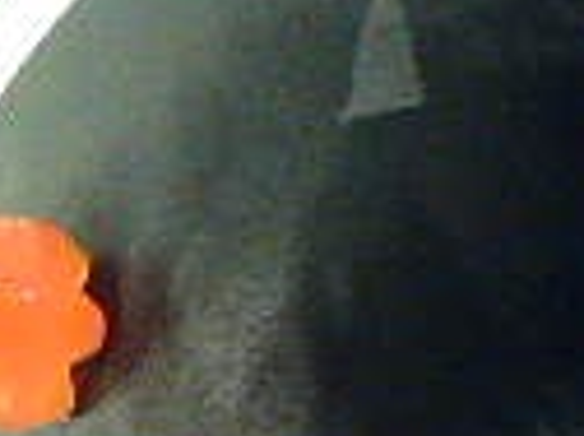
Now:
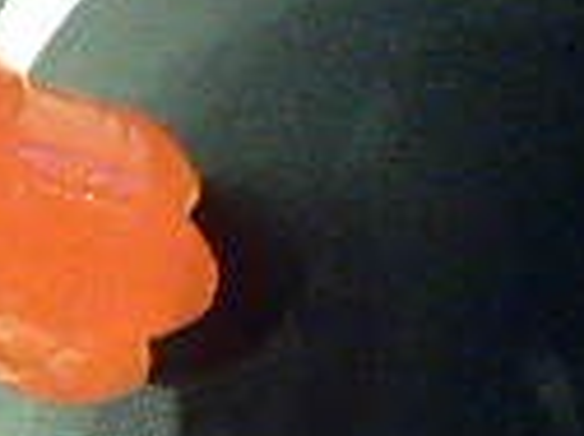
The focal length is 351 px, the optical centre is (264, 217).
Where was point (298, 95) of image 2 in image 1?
[137, 201]
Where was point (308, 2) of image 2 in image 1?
[156, 116]
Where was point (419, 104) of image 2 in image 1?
[194, 215]
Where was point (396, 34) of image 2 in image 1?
[195, 154]
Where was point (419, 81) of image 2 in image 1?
[197, 196]
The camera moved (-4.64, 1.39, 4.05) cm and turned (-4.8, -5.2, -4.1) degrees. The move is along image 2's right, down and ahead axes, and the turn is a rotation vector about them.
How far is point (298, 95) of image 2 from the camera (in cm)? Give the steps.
In image 1: (137, 201)
Lens distortion: small
Corrected for the turn = (137, 201) rotated by (4.8, 5.2, 4.1) degrees = (174, 164)
Disparity in x = 174 - 298 = -124 px
Pixels from centre = 174 - 264 = -90 px
Depth = (focal length * move right - pixels from centre * move ahead) / disparity = (351 * (-4.64) - (-90) * 4.05) / (-124) = (-1628.64 - (-364.5)) / (-124) = -1264.14 / (-124) = 10.2 cm
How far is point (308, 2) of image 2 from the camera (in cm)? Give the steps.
In image 1: (156, 116)
Lens distortion: too large to triangulate
Depth ≈ 11.1 cm
